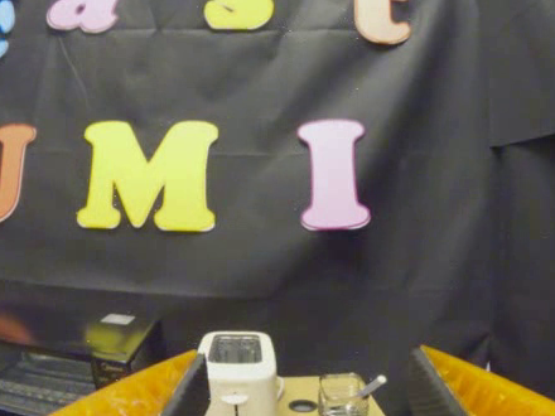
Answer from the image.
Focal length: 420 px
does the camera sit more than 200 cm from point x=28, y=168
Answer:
No
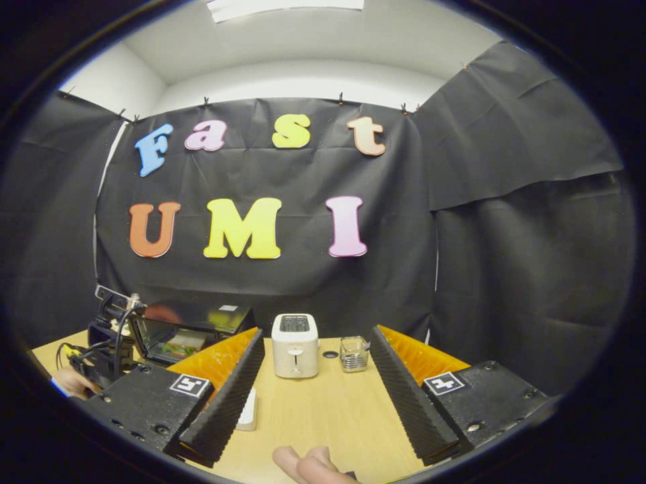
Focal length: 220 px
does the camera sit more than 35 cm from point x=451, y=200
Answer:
Yes
